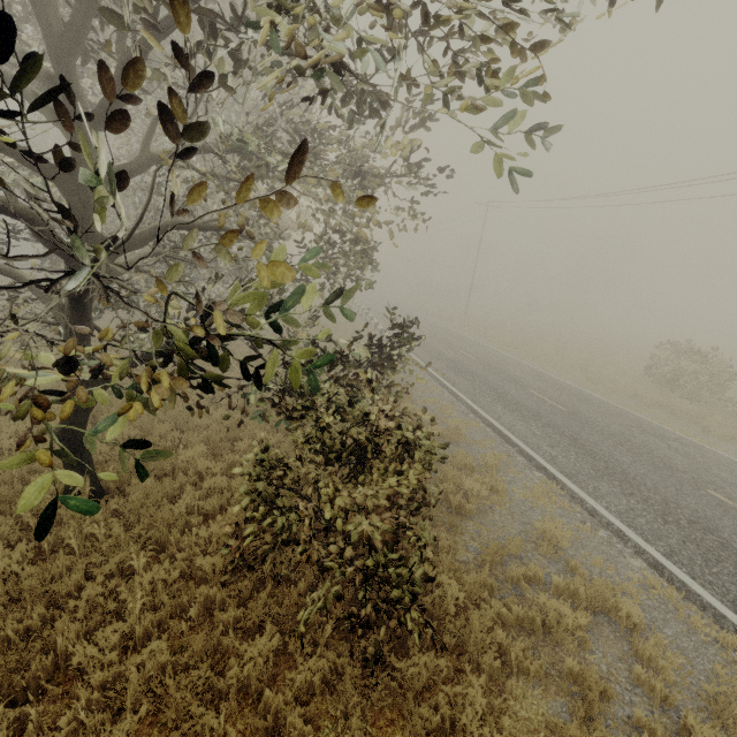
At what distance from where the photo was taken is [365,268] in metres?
9.05

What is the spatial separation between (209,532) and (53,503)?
15.1 feet

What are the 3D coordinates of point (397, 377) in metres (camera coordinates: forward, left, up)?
(16.53, -1.32, -0.39)

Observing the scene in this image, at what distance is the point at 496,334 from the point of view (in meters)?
30.8

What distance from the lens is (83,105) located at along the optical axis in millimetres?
5406

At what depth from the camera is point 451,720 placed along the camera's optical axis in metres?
4.21

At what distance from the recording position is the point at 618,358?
27.3 meters

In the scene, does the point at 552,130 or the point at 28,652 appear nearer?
the point at 552,130

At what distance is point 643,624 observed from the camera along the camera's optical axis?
5254 millimetres

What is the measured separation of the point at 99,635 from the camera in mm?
4355

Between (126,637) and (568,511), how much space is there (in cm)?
823

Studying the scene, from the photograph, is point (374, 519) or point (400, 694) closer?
point (374, 519)

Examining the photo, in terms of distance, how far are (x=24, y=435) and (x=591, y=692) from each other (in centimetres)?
579

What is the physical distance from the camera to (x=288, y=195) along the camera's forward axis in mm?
1509

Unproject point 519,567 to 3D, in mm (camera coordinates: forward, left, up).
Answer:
(6016, -2472, -3243)

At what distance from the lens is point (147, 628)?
4652 mm

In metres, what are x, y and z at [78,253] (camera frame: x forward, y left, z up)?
(1.43, 1.12, 0.44)

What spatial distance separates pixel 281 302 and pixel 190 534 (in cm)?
560

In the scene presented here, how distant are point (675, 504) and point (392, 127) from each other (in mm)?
10882

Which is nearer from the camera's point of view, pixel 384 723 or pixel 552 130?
pixel 552 130

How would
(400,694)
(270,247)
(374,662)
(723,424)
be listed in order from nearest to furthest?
(374,662) → (400,694) → (270,247) → (723,424)

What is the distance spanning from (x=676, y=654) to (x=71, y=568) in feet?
28.7

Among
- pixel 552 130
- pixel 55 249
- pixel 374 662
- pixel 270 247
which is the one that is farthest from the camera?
pixel 270 247
